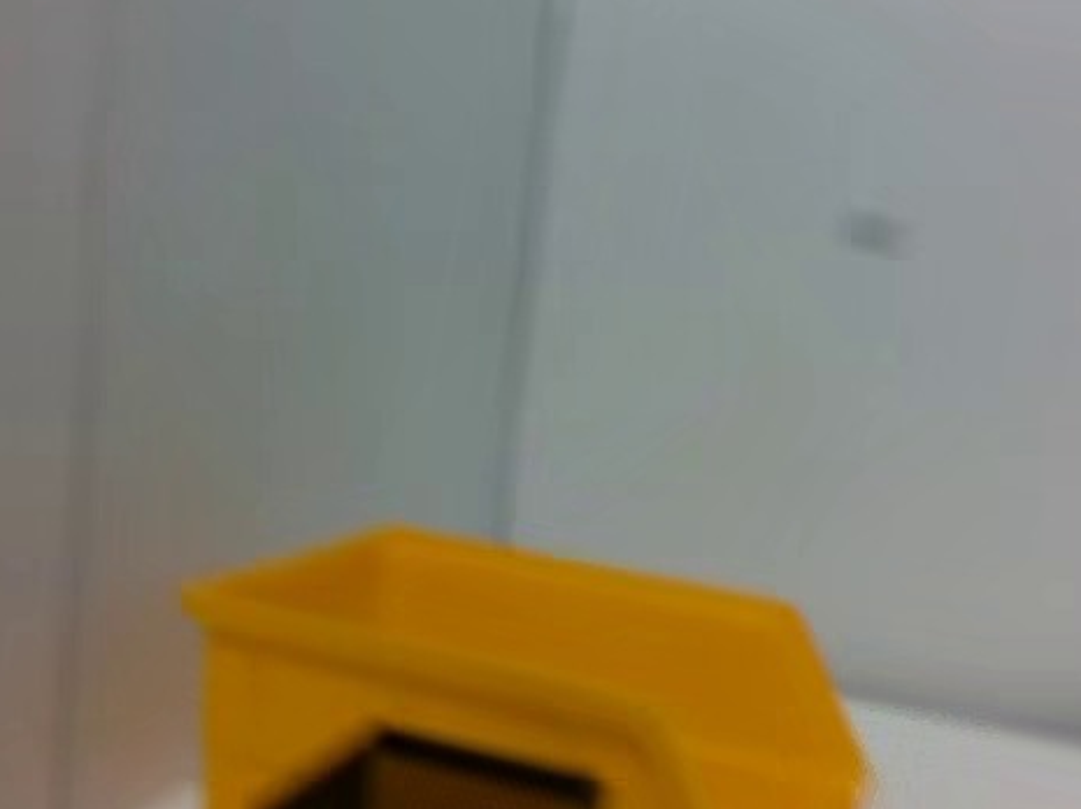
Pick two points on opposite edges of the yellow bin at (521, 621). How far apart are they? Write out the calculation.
True size ≈ 28.1 cm
Edges: (205, 709), (859, 752)
Size in pixels = sqrt((859 - 205)^2 + (752 - 709)^2) = 655 px
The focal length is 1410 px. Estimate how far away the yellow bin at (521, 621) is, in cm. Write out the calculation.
Distance from the camera = focal length * true size / size in pixels = 1410 * 28.1 / 655 = 60.5 cm
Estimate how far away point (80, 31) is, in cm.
54.2
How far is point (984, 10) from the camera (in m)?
0.815
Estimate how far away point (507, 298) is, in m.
0.905
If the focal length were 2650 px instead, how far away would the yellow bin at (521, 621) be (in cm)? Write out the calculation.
Distance from the camera = focal length * true size / size in pixels = 2650 * 28.1 / 655 = 113.7 cm
